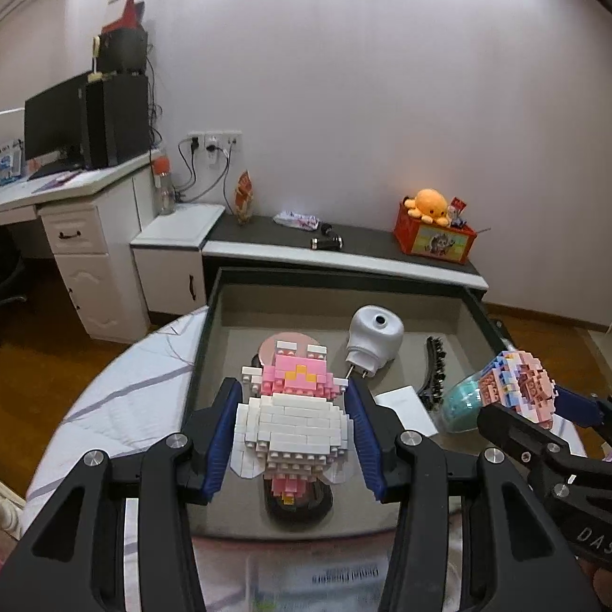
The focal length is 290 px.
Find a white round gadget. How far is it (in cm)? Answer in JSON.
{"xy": [376, 330], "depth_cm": 23.8}
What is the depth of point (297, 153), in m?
1.116
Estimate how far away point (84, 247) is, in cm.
82.7
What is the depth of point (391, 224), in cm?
129.7
